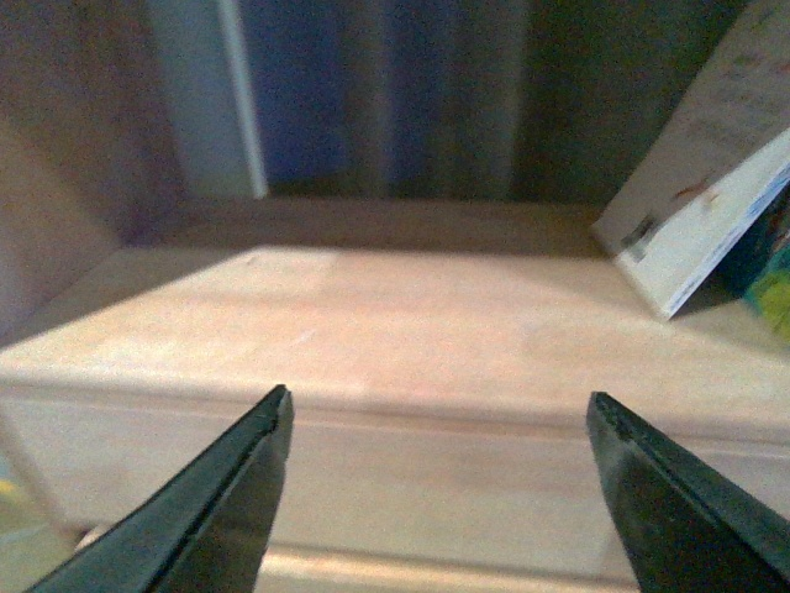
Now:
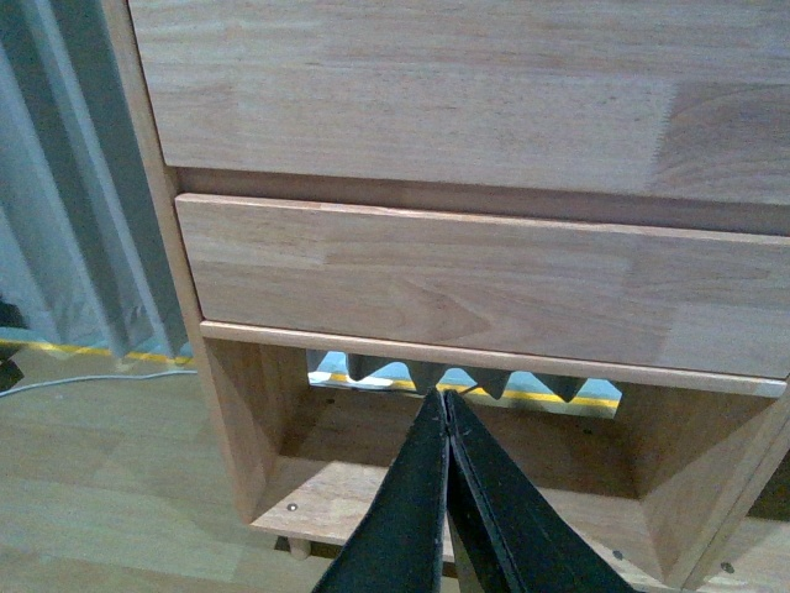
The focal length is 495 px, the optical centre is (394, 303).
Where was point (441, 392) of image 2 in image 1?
on the gripper
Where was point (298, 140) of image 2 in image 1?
hidden
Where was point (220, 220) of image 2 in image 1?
hidden
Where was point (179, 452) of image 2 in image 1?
out of view
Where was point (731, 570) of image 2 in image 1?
out of view
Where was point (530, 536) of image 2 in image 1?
on the gripper
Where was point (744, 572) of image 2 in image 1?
out of view
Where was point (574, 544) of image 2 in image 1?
on the gripper
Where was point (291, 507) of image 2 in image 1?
out of view
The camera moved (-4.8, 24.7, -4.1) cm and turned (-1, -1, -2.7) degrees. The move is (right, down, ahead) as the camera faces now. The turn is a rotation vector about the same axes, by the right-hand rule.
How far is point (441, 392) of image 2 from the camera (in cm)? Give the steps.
In image 1: it moves with the camera, so can't triangulate
Depth ≈ 9.6 cm
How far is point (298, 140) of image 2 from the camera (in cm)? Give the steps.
In image 1: hidden, so can't triangulate
Depth ≈ 37.6 cm
